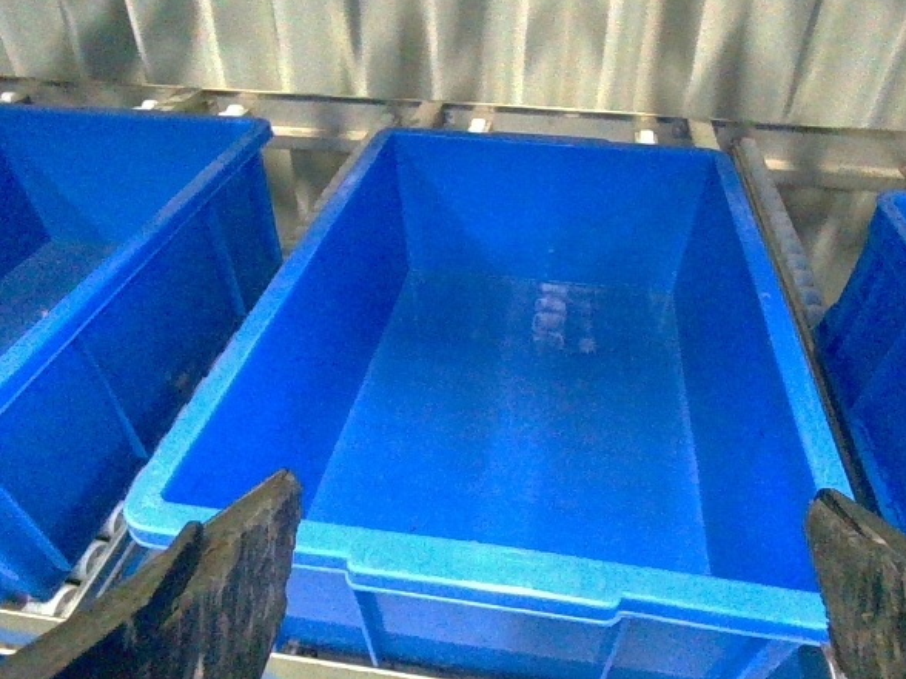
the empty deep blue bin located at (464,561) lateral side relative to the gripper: Left.
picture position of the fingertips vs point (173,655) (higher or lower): Higher.
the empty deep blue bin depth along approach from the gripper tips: 110 mm.
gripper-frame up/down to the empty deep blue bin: 139 mm down.
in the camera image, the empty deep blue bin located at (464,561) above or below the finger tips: Below.
